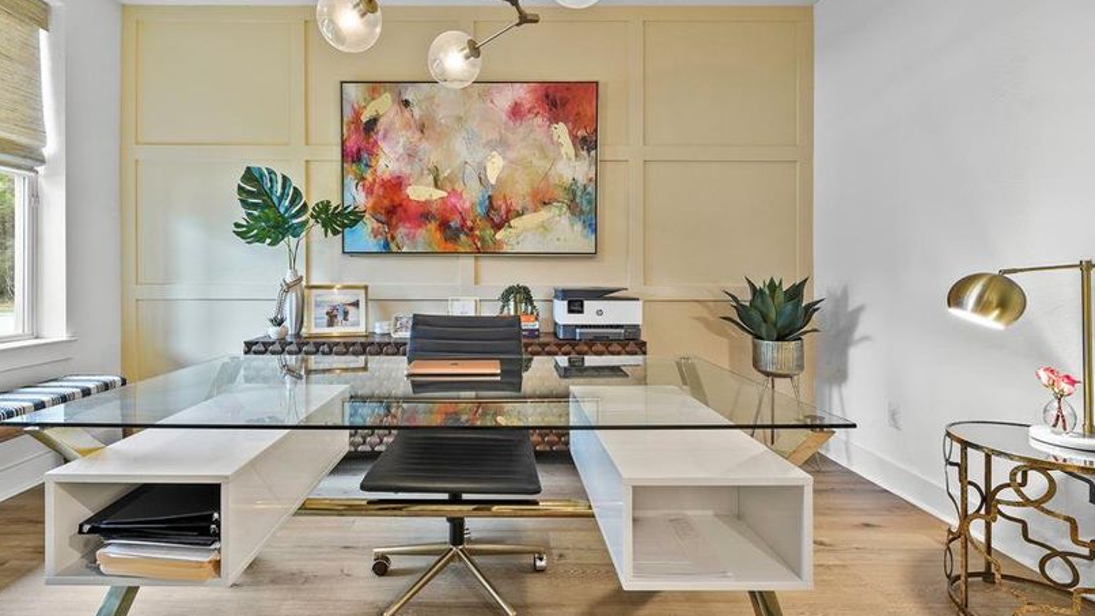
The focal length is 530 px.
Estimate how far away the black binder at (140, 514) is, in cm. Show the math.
Edge pixels: (79, 524), (220, 523)
Actual span: about 31.9 cm
Span in pixels = sqrt((220 - 79)^2 + (524 - 523)^2) = 141 px
Distance = focal length * actual span / span in pixels = 530 * 31.9 / 141 = 119.9 cm
